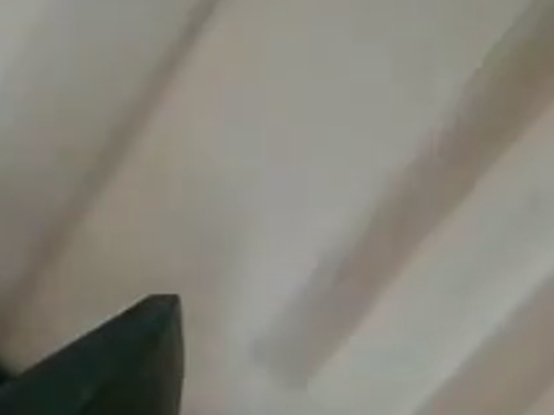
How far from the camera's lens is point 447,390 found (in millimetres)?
217

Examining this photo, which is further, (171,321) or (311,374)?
(311,374)

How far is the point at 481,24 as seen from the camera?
0.594 feet

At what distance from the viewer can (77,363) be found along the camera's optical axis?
8.5 centimetres

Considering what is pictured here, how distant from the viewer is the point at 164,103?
7.82 inches

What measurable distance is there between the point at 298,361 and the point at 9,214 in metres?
0.082

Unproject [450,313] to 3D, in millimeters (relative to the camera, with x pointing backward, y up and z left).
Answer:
(-209, -26, -43)

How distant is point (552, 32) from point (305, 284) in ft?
0.273

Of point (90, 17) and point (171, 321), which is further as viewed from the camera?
point (90, 17)

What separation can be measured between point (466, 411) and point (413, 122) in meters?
0.079

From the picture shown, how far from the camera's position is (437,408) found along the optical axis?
220 millimetres

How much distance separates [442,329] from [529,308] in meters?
0.022

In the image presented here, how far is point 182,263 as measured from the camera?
21.4cm

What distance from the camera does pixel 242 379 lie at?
0.225m

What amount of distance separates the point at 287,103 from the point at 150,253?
0.173 ft

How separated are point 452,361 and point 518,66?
0.250 feet

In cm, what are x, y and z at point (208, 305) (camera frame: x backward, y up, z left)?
(-21.8, -2.5, 1.7)

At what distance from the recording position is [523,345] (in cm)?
20.9

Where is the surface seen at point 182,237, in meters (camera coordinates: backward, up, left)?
(-0.211, -0.007, 0.023)

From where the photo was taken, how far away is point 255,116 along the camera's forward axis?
0.645 feet
